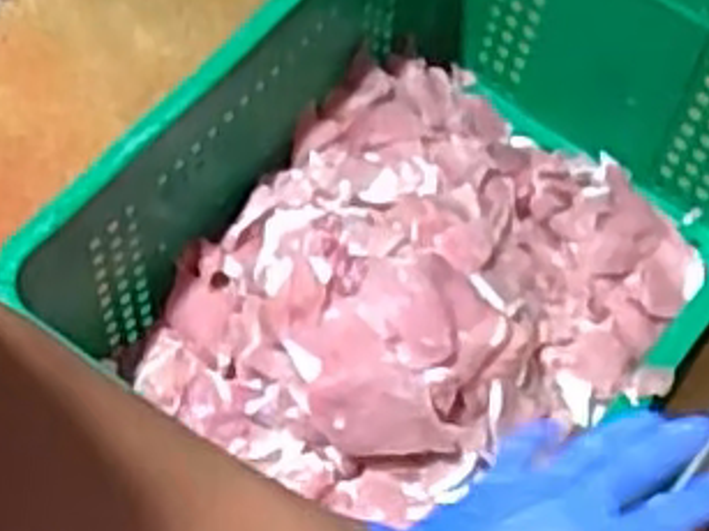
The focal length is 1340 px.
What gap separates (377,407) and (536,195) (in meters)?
0.30

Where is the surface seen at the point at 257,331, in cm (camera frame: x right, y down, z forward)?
(-6.9, 4.6, 94.0)

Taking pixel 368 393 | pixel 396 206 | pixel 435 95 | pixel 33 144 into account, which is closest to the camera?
pixel 368 393

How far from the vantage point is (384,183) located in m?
1.00

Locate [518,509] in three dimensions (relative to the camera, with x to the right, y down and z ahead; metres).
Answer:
(0.069, 0.103, 0.568)

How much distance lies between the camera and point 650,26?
1.03 m

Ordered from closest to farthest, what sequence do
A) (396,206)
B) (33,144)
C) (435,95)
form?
(396,206) < (435,95) < (33,144)

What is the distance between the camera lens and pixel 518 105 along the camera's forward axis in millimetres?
1187

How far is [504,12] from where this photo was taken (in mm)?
1118

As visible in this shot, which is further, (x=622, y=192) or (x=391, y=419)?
(x=622, y=192)

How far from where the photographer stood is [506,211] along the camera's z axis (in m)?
1.05

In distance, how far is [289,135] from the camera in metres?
1.02

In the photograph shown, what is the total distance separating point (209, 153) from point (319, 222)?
91 mm

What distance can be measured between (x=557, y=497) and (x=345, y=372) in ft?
1.07

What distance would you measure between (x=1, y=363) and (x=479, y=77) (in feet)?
2.69

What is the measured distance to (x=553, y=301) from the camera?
1.02 meters

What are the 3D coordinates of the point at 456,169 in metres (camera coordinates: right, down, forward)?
(0.078, -0.074, 1.038)

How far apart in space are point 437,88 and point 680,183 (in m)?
0.22

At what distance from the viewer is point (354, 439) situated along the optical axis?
2.934 ft

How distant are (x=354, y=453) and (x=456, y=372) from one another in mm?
88

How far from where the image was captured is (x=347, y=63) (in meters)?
1.06

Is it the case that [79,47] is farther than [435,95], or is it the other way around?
[79,47]
